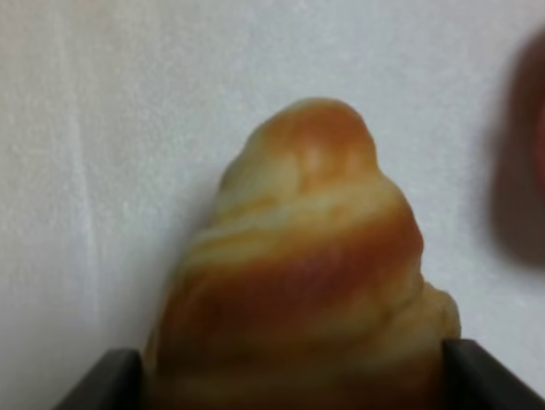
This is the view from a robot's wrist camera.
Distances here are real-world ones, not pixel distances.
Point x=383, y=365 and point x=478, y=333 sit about 11.3 centimetres from each other.
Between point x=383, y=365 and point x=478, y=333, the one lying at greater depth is point x=478, y=333.
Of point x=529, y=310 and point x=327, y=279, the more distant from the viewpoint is point x=529, y=310.
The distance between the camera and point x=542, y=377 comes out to 21.1 centimetres.
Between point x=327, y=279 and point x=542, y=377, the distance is 13.8 centimetres.
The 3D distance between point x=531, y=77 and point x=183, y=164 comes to 9.7 centimetres.
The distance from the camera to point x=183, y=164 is 18.7 centimetres.
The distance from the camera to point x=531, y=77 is 19.3 centimetres.
